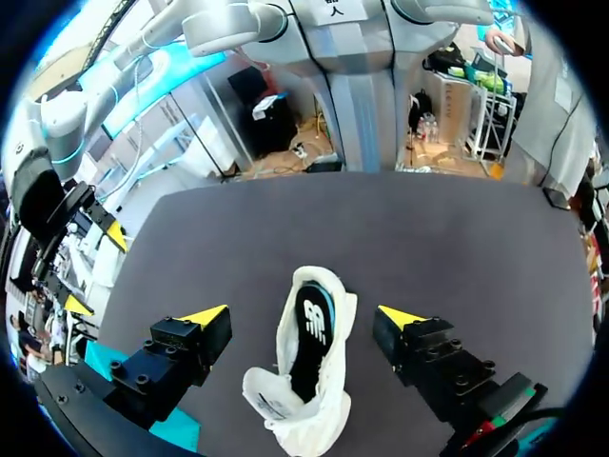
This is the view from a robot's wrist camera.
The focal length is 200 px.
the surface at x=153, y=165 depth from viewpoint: 3062 millimetres
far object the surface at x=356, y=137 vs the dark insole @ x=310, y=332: the surface at x=356, y=137
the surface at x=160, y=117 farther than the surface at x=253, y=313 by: 2086 millimetres
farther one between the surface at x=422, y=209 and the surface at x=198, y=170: the surface at x=198, y=170
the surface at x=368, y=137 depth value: 653 millimetres
